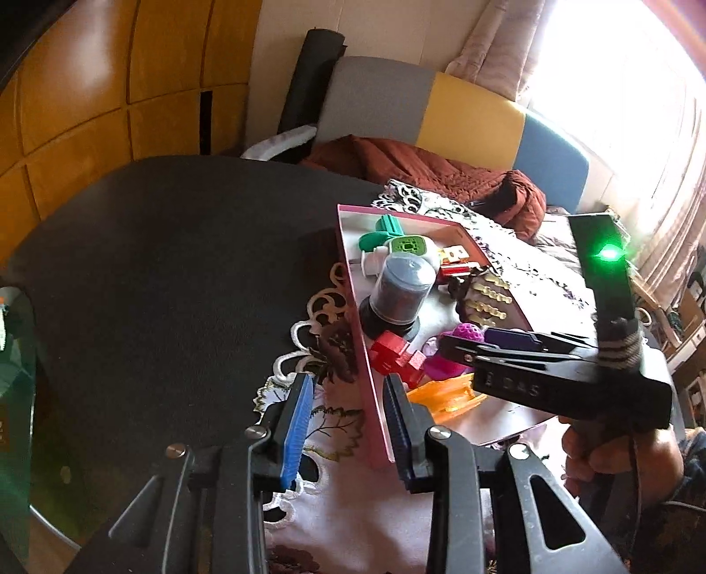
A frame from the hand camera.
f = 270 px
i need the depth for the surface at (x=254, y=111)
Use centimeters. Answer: 107.8 centimeters
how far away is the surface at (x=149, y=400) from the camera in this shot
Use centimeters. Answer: 15.7 centimeters
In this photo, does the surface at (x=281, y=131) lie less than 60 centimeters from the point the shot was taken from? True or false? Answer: false
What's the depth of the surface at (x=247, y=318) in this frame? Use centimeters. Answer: 22.7 centimeters
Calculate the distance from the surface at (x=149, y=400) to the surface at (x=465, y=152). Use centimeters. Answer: 107.4 centimeters
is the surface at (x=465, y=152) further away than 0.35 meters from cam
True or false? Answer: true
